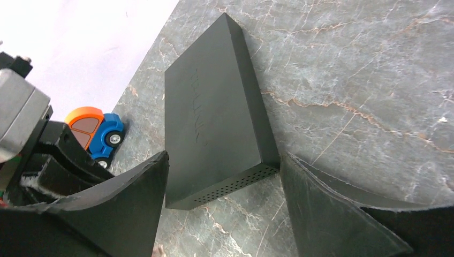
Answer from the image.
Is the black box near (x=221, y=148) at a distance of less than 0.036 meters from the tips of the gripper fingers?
Yes
